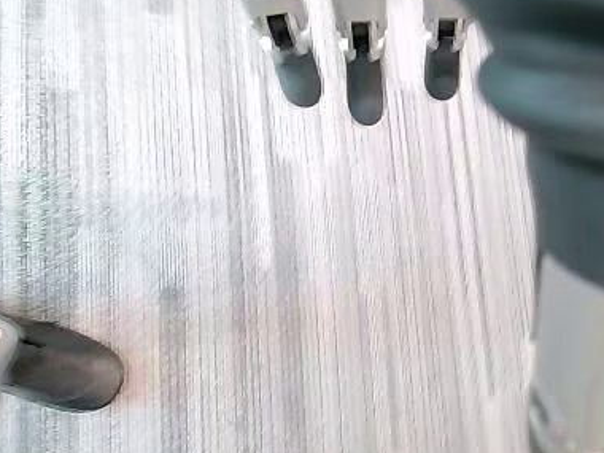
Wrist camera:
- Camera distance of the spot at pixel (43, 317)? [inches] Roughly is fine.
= 21
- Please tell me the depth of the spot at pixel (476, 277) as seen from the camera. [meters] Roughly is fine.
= 0.68
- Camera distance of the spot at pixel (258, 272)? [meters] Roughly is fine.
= 0.60
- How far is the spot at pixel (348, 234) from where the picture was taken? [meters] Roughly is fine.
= 0.63
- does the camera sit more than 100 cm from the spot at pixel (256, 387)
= no
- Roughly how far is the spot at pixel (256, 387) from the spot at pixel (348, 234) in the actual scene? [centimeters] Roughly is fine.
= 21
